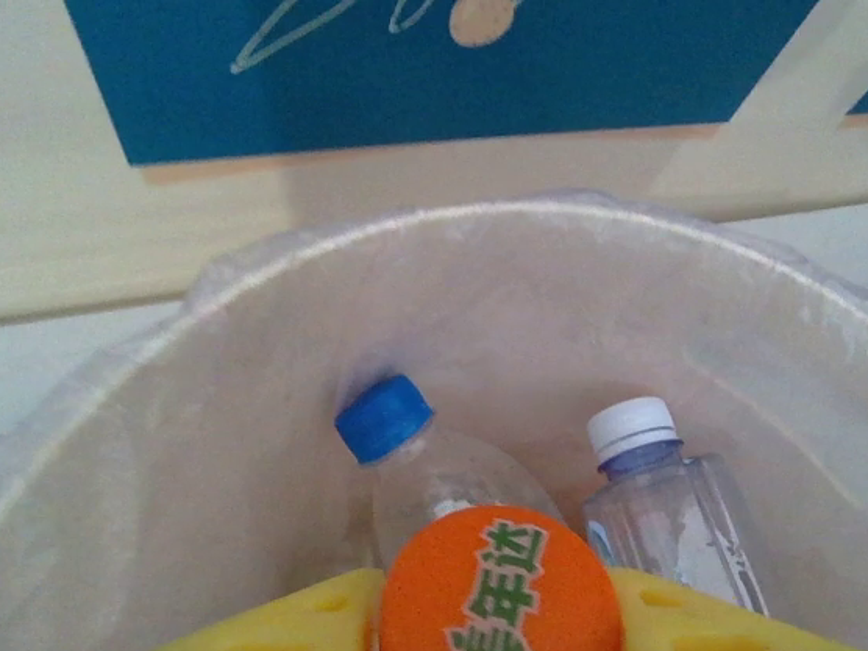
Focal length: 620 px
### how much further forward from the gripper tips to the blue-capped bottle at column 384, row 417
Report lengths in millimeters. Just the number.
106

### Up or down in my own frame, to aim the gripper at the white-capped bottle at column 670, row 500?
down

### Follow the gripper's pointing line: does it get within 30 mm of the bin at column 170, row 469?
No

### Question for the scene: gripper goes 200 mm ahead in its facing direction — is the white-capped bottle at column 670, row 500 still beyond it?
No

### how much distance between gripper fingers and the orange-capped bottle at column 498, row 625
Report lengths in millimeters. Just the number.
19

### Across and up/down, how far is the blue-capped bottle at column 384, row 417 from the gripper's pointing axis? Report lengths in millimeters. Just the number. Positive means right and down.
-35, 28

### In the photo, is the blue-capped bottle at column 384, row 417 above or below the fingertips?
Above

